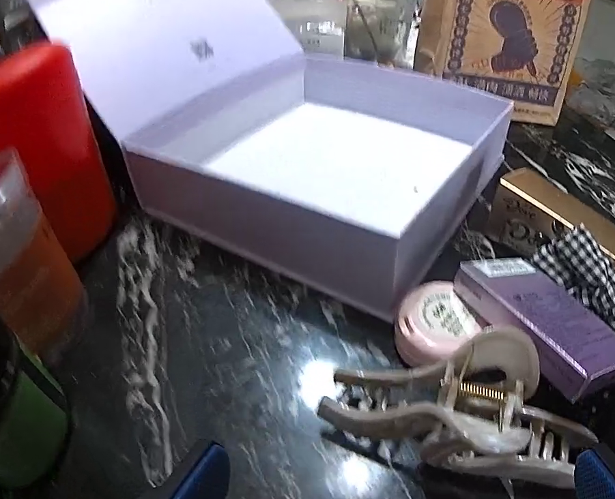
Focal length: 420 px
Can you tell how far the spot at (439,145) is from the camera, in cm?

36.0 centimetres

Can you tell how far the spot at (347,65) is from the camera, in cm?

39.3 centimetres

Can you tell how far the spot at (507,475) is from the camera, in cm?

13.9 centimetres

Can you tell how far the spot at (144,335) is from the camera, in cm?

23.0 centimetres

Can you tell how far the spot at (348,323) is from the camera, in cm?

22.4 centimetres

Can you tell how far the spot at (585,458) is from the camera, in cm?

8.1 centimetres

